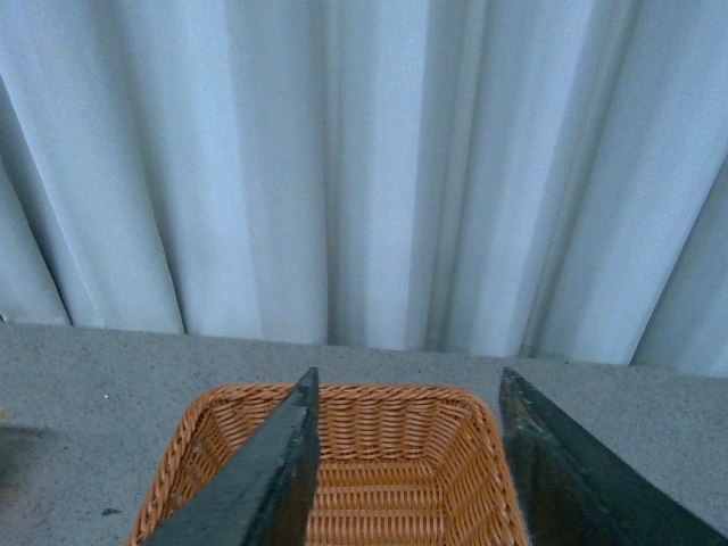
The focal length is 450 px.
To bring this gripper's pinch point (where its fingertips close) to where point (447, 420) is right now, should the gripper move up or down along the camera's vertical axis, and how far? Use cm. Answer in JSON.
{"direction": "down", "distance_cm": 9.5}

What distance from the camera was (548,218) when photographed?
438 mm

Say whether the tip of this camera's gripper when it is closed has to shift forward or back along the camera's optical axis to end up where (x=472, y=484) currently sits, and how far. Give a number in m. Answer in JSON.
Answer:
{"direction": "forward", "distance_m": 0.232}

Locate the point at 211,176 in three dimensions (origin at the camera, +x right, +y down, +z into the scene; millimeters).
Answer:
(-144, -95, 423)

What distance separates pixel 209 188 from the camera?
43.1 cm

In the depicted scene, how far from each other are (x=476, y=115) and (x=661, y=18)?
0.159 meters

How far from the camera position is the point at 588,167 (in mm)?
443

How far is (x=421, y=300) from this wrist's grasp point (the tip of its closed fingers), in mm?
402

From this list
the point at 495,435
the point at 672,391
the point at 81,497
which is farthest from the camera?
the point at 672,391

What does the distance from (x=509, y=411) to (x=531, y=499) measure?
0.017 meters

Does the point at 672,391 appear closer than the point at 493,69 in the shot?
No

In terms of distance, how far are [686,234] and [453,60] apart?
272 millimetres

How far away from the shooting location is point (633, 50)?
1.260 ft

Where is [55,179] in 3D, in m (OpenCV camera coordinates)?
(-0.282, -0.091, 0.409)

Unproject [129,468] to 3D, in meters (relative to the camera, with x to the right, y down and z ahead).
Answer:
(-0.203, 0.164, 0.387)

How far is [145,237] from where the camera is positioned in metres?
0.458

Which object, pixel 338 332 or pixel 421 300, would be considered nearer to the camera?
pixel 421 300

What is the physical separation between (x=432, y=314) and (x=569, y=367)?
166mm

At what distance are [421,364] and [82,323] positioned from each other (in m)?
0.412

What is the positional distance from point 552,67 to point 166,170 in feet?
1.182

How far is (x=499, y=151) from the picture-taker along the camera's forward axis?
426mm

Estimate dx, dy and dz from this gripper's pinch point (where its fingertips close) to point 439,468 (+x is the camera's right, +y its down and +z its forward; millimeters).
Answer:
(54, 134, 273)

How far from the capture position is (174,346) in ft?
1.712

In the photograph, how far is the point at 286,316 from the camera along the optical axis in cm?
50.6

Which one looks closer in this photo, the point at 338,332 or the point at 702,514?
the point at 702,514

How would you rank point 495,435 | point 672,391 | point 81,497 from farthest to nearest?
point 672,391 > point 81,497 > point 495,435

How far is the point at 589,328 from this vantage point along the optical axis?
1.685 ft
